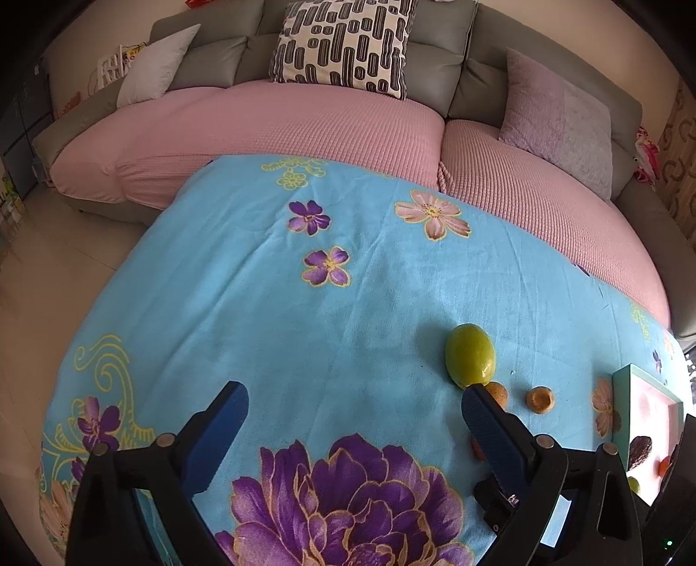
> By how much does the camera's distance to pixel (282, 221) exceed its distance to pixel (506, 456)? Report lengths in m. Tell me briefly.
The gap is 0.171 m.
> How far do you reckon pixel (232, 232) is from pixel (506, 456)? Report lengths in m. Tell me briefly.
That's roughly 0.257 m.
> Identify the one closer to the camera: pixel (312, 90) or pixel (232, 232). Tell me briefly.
The nearer one is pixel (232, 232).
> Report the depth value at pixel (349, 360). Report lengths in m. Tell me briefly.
0.185 m.
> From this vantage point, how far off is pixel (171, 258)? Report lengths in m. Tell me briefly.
Roughly 0.200 m from the viewpoint.
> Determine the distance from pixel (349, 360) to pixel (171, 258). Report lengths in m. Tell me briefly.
Approximately 0.183 m.
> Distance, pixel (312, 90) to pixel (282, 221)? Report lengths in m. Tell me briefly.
That's roughly 0.508 m.
